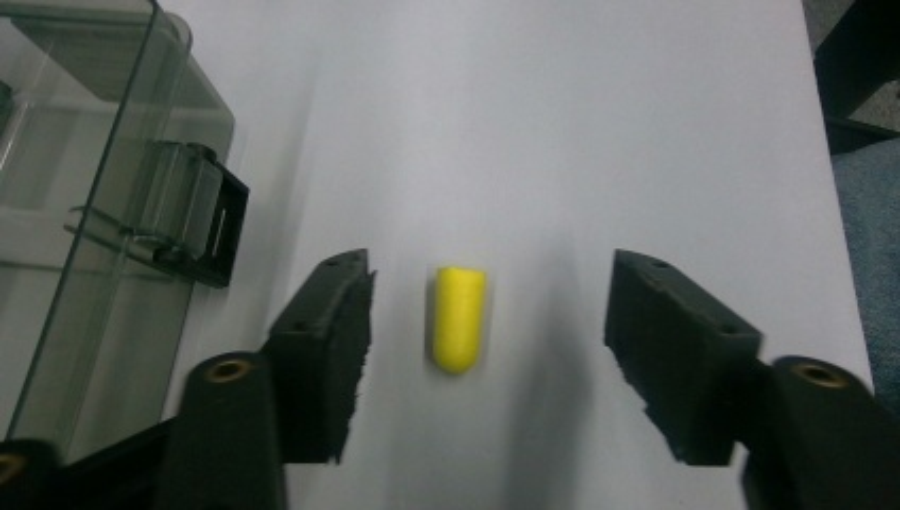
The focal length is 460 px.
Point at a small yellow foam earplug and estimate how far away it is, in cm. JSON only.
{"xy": [461, 285], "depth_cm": 10.6}
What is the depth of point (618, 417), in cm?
11.0
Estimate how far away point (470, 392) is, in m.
0.111
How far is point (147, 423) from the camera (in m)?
0.101
